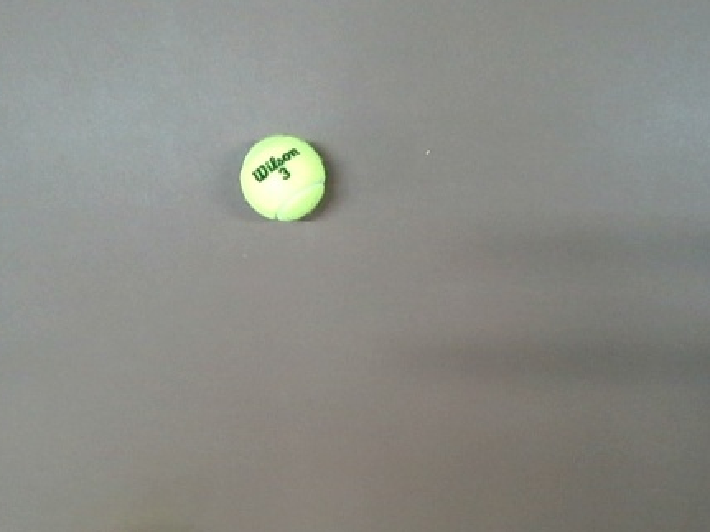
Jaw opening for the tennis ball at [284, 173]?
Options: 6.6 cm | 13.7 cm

6.6 cm

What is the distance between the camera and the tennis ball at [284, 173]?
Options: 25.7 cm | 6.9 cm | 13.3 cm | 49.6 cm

49.6 cm

